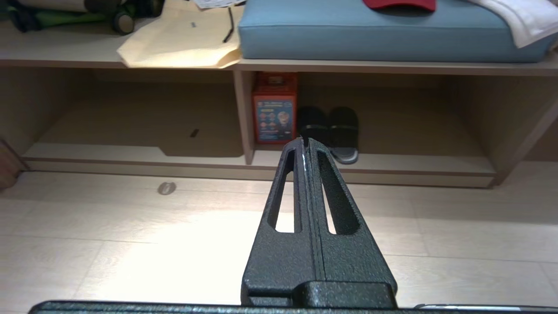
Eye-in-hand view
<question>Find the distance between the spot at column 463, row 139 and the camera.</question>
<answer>Its depth is about 39.6 in.</answer>
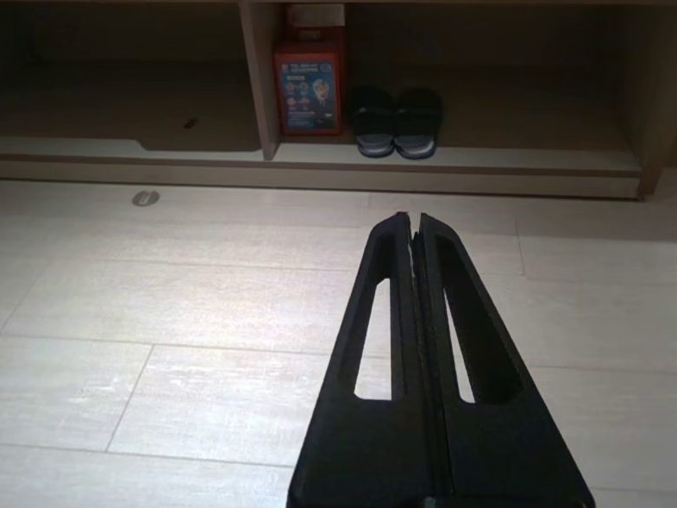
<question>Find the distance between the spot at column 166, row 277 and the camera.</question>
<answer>Its depth is about 42.8 in.</answer>
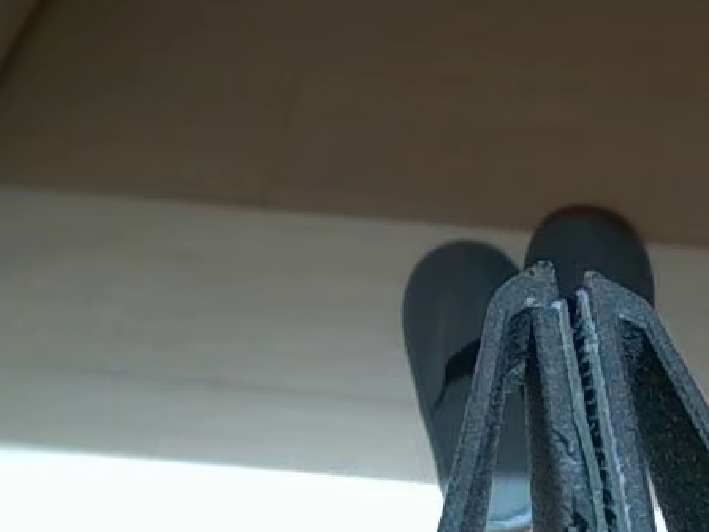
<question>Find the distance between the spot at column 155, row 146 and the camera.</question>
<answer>Its depth is about 40.3 in.</answer>
